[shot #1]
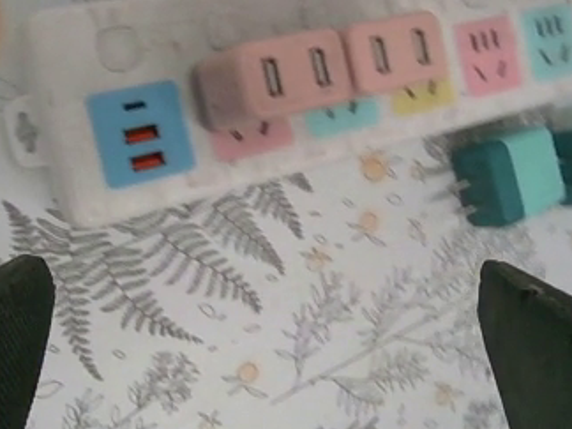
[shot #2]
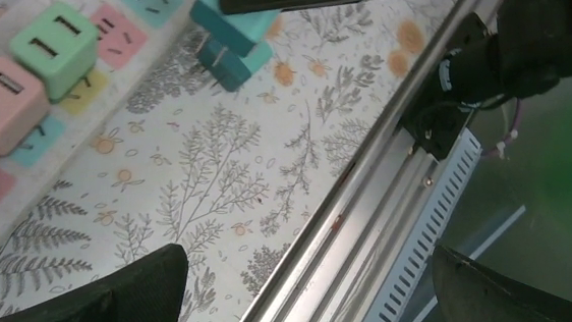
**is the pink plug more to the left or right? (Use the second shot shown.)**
left

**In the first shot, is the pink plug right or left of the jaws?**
right

